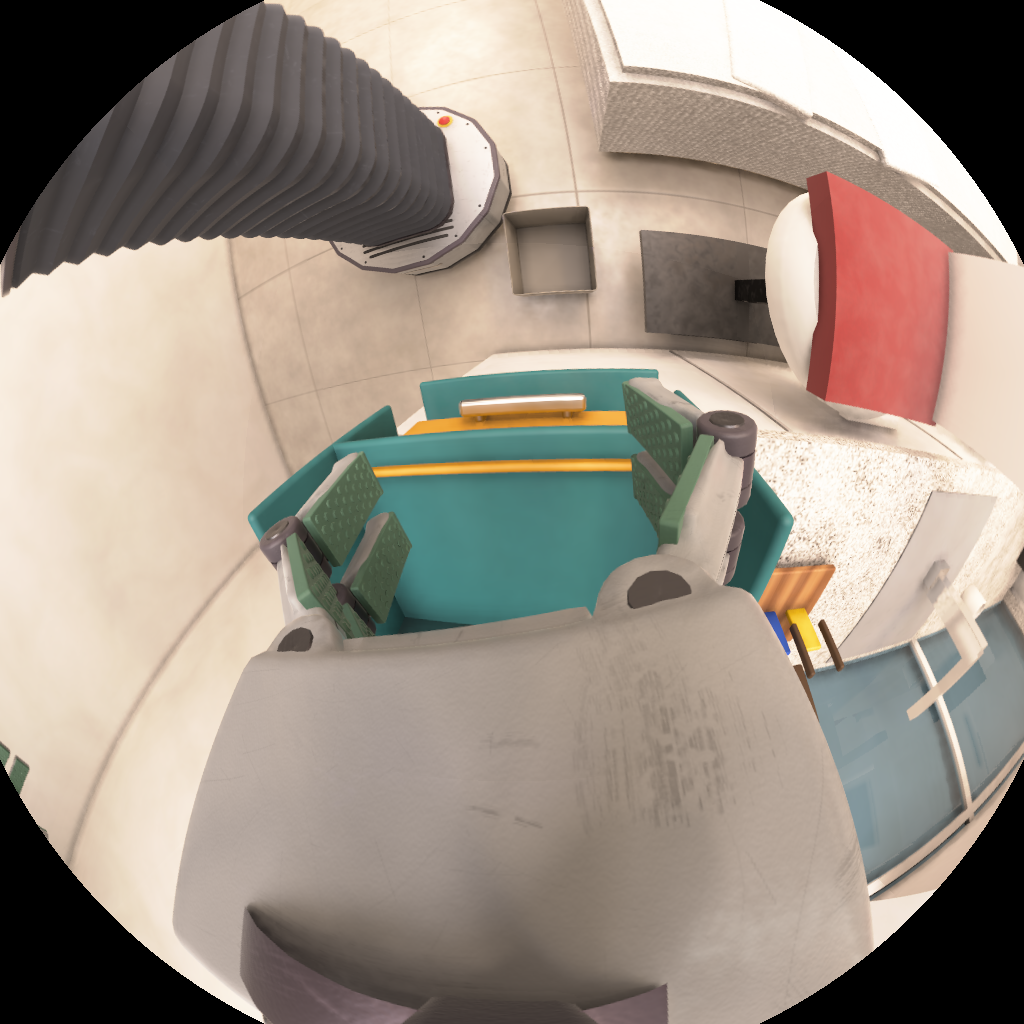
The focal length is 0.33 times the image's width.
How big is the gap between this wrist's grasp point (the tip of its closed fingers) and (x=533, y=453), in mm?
73

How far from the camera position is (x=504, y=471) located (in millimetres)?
200

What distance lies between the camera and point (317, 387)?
4.330 feet

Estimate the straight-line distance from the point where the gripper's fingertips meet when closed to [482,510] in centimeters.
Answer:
9.9

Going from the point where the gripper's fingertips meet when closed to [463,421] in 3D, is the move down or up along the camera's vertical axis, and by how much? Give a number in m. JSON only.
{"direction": "up", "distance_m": 0.062}

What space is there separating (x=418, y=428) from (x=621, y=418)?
165 millimetres

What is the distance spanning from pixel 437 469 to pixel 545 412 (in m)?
0.112

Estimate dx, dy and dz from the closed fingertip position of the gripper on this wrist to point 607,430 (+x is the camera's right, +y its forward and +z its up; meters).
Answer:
(0.056, 0.053, 0.033)

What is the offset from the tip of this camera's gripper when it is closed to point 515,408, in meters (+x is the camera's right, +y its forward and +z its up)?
(0.006, 0.125, 0.066)

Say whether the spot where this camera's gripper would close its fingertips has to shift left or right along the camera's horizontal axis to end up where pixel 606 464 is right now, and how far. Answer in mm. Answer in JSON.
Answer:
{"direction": "right", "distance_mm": 57}

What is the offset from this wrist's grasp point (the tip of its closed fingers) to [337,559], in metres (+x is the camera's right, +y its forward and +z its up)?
(-0.052, -0.030, -0.028)

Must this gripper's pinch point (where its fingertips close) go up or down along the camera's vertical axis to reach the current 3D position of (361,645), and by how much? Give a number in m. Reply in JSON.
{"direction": "down", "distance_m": 0.034}

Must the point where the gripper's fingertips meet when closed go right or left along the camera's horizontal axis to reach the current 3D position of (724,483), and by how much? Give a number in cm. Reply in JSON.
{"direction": "right", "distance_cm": 4.6}

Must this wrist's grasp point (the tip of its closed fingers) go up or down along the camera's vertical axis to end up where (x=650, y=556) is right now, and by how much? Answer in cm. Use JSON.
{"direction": "down", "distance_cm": 1.9}

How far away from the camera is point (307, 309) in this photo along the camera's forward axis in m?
1.107

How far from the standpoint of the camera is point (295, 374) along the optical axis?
1.292 meters

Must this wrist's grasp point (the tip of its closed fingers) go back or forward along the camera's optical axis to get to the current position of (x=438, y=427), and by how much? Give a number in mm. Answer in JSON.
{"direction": "forward", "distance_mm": 142}

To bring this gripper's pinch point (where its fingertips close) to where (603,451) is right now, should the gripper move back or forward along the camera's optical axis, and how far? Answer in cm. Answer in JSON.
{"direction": "forward", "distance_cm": 6.0}

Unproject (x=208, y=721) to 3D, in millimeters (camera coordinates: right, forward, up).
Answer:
(-951, 624, -657)

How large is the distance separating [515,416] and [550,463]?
0.304ft
